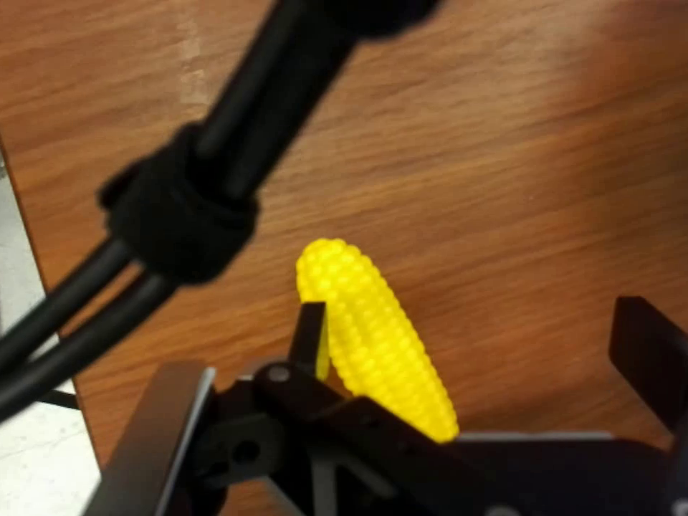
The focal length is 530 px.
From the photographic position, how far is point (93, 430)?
0.201m

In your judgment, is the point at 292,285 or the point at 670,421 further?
the point at 292,285

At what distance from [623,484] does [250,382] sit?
7.4 centimetres

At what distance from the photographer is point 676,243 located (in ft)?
0.634

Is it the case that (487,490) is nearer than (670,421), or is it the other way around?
(487,490)

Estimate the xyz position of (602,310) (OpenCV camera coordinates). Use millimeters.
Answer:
(99, 20, 194)

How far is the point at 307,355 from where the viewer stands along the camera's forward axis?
0.415 ft

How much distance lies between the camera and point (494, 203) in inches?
7.69

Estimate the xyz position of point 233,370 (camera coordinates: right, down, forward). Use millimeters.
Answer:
(-41, 42, 199)

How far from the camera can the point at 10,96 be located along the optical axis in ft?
0.652

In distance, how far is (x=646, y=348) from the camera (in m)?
0.136

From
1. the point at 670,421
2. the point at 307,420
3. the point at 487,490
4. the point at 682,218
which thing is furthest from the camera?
the point at 682,218

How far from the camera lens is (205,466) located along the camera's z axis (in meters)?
0.111

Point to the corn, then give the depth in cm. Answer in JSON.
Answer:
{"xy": [384, 347], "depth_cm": 16.8}

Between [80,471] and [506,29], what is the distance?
989 mm

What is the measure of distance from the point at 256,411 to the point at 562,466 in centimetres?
6.1

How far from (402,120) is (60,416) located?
3.073ft

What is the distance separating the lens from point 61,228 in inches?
7.79
